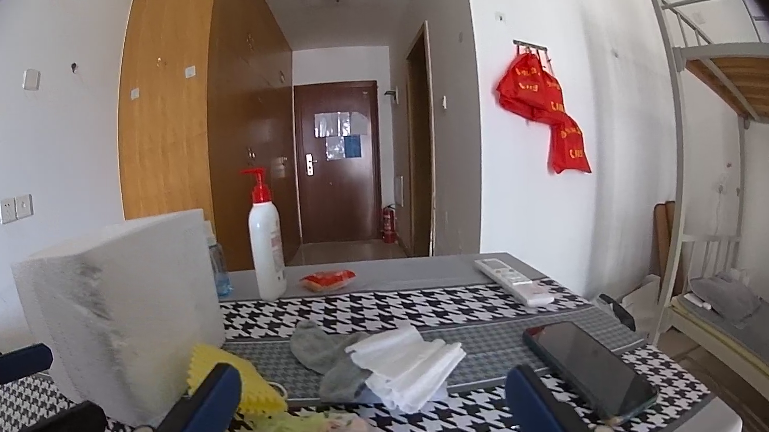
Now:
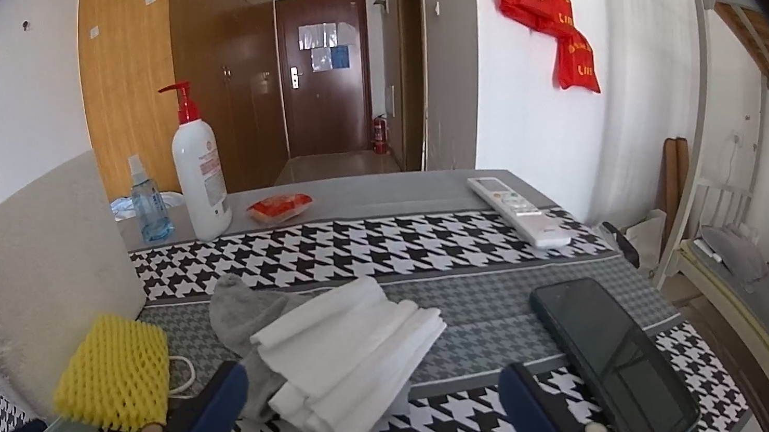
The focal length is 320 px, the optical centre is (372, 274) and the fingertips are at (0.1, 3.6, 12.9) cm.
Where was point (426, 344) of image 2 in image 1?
[455, 361]
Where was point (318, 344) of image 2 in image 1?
[387, 357]
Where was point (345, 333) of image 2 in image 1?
[404, 352]
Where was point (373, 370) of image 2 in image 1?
[424, 370]
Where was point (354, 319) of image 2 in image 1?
[406, 346]
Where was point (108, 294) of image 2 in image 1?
[203, 325]
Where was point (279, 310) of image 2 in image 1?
[352, 342]
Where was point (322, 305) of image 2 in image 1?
[386, 337]
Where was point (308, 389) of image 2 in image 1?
[387, 377]
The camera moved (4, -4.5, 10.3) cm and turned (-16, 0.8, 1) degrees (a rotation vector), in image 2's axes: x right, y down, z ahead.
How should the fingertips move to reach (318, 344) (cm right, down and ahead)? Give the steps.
Same point in image 1: (387, 357)
Lens distortion: small
With the camera's turn undone = (387, 357) rotated by (16, -0.8, -1) degrees = (383, 266)
Disparity in y = 266 - 344 = -78 px
Pixels from centre = 266 - 274 = -8 px
Depth = (focal length × move down - pixels from centre × move ahead) / disparity = (320 × (-4.5) - (-8) × 10.3) / (-78) = (-1440 - (-82.4)) / (-78) = -1357.6 / (-78) = 17.4 cm
Right of the camera = (x - centre x) × depth / focal length = (318 - 372) × 17.4 / 320 = -2.9 cm
Down from the camera = (y - centre y) × depth / focal length = (344 - 274) × 17.4 / 320 = 3.8 cm
From the fingertips = (right, down, depth) - fingertips = (-2.9, 3.8, 17.4) - (0.1, 3.6, 12.9) = (-3.0, 0.2, 4.5) cm
Between the fingers? no
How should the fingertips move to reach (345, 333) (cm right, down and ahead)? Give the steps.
Same point in image 1: (404, 352)
Lens distortion: small
With the camera's turn undone = (404, 352) rotated by (16, -0.8, -1) degrees = (399, 261)
Disparity in y = 261 - 333 = -72 px
Pixels from centre = 261 - 274 = -13 px
Depth = (focal length × move down - pixels from centre × move ahead) / disparity = (320 × (-4.5) - (-13) × 10.3) / (-72) = (-1440 - (-133.9)) / (-72) = -1306.1 / (-72) = 18.1 cm
Right of the camera = (x - centre x) × depth / focal length = (345 - 372) × 18.1 / 320 = -1.5 cm
Down from the camera = (y - centre y) × depth / focal length = (333 - 274) × 18.1 / 320 = 3.3 cm
From the fingertips = (right, down, depth) - fingertips = (-1.5, 3.3, 18.1) - (0.1, 3.6, 12.9) = (-1.6, -0.3, 5.2) cm
Between the fingers? no
